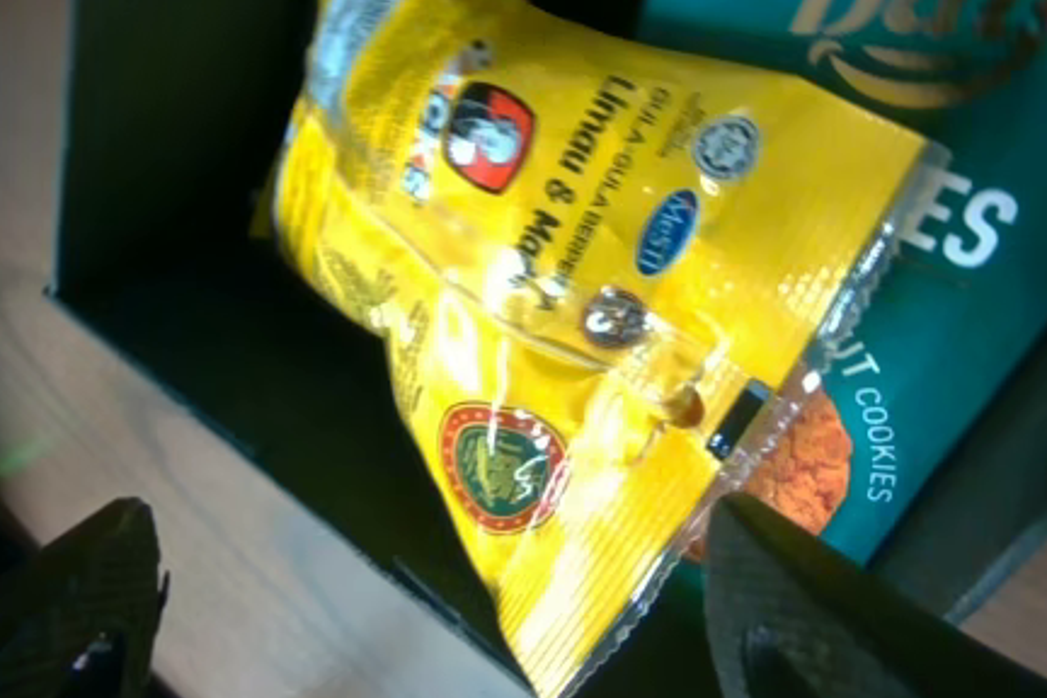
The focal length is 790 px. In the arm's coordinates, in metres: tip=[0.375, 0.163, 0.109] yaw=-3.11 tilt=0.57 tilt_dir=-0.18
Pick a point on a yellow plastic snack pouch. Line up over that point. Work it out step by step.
Yellow plastic snack pouch: pixel (587, 209)
Spot straight below the gripper: (580, 394)
Offset right in the picture ≈ -0.001 m
Offset up in the picture ≈ 0.032 m
Picture right, in the arm's axes = (cos(yaw), sin(yaw)) = (cos(-3.11), sin(-3.11)) = (-1.000, -0.032)
Picture up, in the arm's axes = (-sin(yaw), cos(yaw)) = (0.032, -1.000)
Move = offset right · picture right + offset up · picture up = -0.001 · (-1.000, -0.032) + 0.032 · (0.032, -1.000) = (0.002, -0.032) m
Target = tip + move = (0.375, 0.163) + (0.002, -0.032) = (0.377, 0.131) m
Length of the move = √(0.002² + (-0.032)²) = 0.032 m
Already lined up (within 0.02 m)? 0.032 ≥ 0.02, so no
